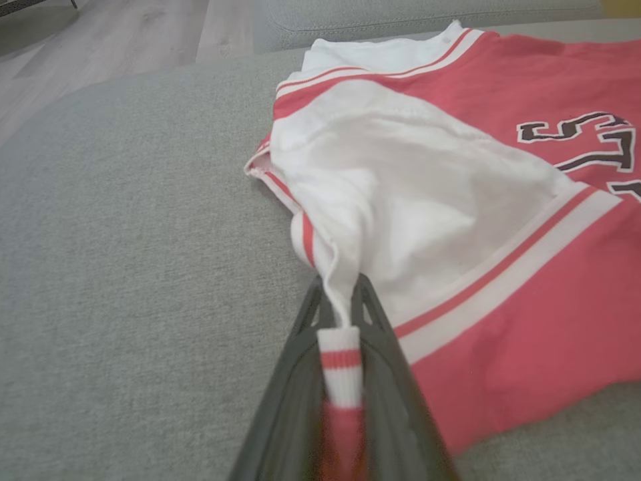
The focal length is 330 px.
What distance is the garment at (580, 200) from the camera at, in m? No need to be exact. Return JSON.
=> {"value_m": 0.13}
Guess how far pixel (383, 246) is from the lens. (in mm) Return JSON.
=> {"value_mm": 124}
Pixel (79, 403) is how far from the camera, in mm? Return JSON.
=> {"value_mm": 124}
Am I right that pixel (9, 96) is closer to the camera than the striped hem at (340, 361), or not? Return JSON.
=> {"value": false}
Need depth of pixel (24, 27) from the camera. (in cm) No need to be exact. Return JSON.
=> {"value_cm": 168}
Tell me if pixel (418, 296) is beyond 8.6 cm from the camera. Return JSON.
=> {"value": true}
